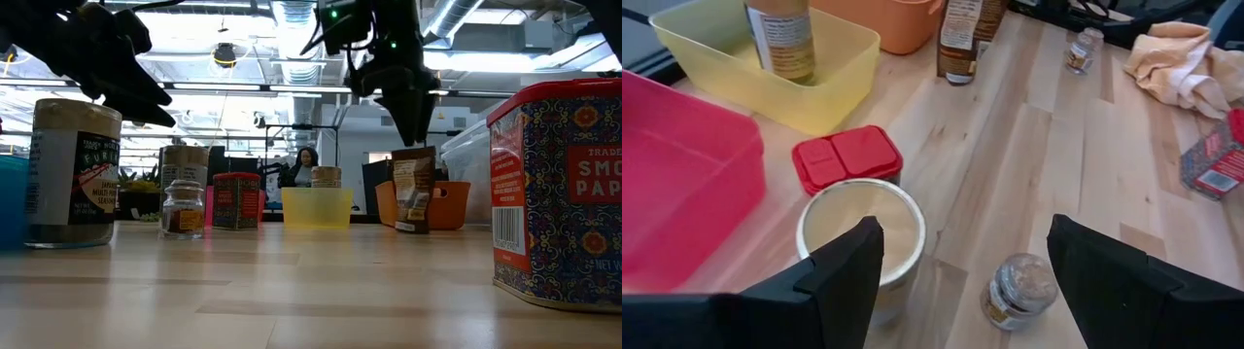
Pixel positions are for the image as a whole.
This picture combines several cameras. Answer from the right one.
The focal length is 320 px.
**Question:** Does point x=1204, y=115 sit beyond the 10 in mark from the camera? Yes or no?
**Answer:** yes

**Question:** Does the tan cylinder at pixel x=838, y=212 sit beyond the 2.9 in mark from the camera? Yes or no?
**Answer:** yes

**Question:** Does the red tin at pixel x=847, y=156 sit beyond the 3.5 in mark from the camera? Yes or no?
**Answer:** yes

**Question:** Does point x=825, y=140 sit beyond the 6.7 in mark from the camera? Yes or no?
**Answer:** yes

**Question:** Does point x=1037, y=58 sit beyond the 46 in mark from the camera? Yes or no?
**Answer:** no

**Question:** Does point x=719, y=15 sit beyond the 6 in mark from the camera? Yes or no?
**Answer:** yes

